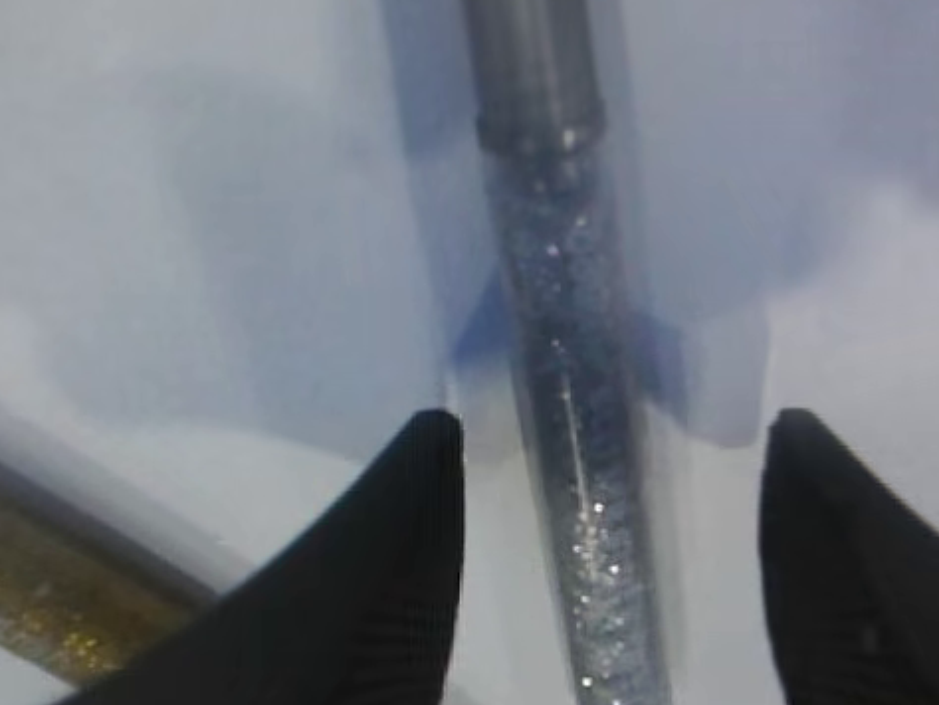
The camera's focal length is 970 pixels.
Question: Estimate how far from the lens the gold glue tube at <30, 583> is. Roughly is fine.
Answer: roughly 5 in

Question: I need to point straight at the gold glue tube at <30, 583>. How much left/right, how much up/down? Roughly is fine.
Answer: 3 in to the left / 0 in down

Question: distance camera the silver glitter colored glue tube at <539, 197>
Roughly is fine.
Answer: roughly 4 in

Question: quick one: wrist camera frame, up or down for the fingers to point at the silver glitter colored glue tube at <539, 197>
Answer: up

